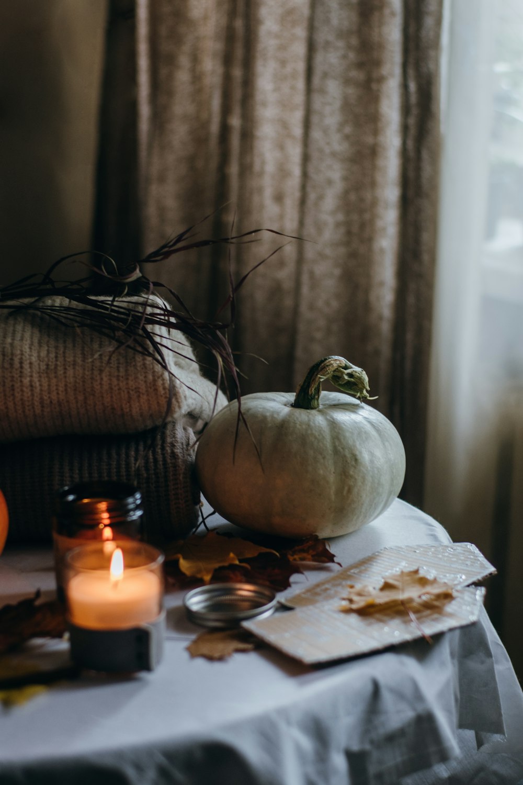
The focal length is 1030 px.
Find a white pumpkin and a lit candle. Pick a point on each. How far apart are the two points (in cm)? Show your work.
White pumpkin: pixel (303, 458), depth: about 91.6 cm
Lit candle: pixel (114, 596), depth: about 71.9 cm
Difference across the image: about 16.3 cm
Depth difference = 91.6 - 71.9 = 19.7 cm
Distance = sqrt(difference across the image^2 + depth difference^2) = sqrt(16.3^2 + 19.7^2) = 25.6 cm
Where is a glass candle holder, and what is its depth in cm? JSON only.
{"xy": [115, 604], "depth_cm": 71.5}
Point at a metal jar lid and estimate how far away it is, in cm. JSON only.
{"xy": [228, 604], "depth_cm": 81.5}
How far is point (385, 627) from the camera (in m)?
0.77
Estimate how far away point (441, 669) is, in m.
0.77
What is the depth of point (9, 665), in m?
0.73
